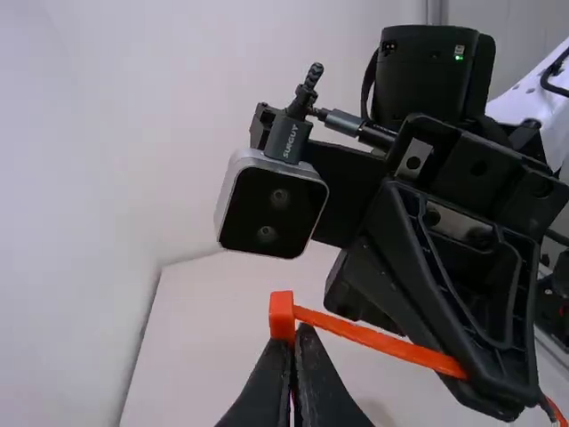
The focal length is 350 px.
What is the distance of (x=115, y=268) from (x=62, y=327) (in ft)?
0.70

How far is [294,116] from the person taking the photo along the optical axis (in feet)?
0.47

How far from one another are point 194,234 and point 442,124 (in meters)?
0.86

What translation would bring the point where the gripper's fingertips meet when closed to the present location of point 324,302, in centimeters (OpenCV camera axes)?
(1.6, 0.7, 7.6)

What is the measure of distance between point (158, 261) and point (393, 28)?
2.929 ft

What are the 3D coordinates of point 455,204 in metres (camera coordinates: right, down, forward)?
(0.069, -0.005, 0.146)

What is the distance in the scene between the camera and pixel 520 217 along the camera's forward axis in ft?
0.45

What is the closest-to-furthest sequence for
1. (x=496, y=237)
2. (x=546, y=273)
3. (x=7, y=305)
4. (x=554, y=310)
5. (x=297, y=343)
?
(x=297, y=343) → (x=496, y=237) → (x=7, y=305) → (x=554, y=310) → (x=546, y=273)

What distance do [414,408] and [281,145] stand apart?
19.37 inches

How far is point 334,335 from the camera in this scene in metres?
0.63

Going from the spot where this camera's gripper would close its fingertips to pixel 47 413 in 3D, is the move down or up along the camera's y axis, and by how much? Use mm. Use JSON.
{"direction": "down", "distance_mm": 214}

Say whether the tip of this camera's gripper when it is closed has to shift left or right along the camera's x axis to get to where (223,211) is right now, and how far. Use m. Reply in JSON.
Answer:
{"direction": "left", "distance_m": 0.029}

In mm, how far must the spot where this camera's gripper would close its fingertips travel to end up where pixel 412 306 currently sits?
41

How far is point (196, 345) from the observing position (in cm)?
67.1

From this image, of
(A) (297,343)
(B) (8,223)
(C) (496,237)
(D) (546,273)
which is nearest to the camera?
(A) (297,343)

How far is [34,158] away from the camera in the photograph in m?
0.54

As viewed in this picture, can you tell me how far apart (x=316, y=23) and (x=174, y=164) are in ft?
1.50

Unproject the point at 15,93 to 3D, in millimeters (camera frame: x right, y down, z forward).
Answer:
(-433, -192, 538)

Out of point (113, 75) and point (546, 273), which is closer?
point (546, 273)

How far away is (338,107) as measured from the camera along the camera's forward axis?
0.84 m

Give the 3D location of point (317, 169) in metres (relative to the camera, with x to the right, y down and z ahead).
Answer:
(0.012, -0.021, 0.157)

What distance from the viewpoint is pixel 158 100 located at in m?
0.78

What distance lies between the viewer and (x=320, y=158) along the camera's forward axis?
155mm

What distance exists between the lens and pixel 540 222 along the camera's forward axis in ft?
0.45

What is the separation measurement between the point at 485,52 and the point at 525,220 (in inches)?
4.81

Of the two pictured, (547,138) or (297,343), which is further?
(547,138)

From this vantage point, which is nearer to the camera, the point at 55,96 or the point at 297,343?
the point at 297,343
